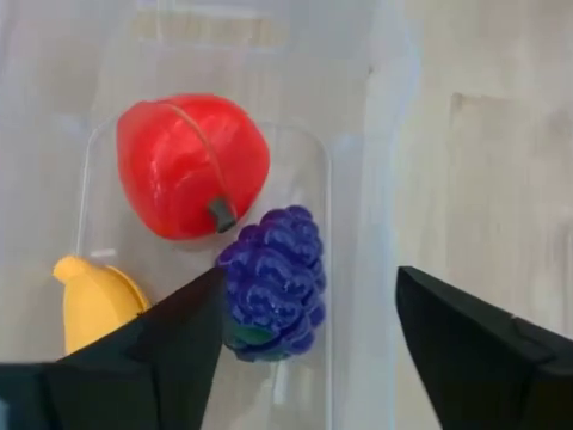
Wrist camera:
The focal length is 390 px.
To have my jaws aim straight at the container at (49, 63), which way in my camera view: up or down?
Should be up.
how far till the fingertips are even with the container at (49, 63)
Roughly 10.9 centimeters ahead of the tips.
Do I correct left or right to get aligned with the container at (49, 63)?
Left!
